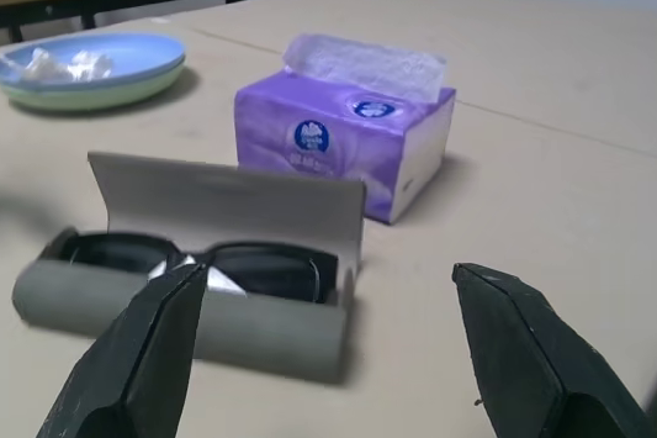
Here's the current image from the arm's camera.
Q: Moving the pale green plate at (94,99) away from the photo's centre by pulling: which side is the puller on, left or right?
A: Left.
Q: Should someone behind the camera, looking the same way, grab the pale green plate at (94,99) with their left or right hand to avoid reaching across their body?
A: Left.
